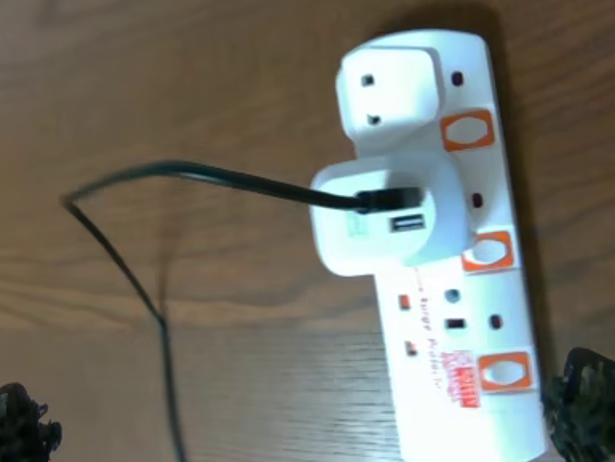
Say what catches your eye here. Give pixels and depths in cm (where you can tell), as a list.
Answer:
- socket (456, 312): 24.2 cm
- white adapter (366, 223)

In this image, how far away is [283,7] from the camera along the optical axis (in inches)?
11.62

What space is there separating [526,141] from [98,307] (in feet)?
1.030

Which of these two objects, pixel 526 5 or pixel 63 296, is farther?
pixel 63 296

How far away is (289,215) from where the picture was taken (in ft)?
1.004

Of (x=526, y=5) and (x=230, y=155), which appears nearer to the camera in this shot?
(x=526, y=5)

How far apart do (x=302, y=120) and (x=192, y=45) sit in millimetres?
95

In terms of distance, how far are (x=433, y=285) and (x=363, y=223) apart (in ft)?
0.161

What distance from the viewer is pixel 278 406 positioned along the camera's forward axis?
32.2 centimetres

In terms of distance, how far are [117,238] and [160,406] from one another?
125mm

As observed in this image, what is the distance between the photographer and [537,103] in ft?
0.799

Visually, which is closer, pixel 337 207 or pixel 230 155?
pixel 337 207

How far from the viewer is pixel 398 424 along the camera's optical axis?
262 millimetres

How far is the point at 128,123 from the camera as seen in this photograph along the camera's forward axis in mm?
357

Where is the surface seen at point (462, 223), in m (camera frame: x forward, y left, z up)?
(0.210, -0.061, 0.003)

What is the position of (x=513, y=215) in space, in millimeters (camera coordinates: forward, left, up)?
(237, -92, 7)

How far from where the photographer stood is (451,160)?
21.5 centimetres

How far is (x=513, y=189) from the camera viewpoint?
25.1 cm
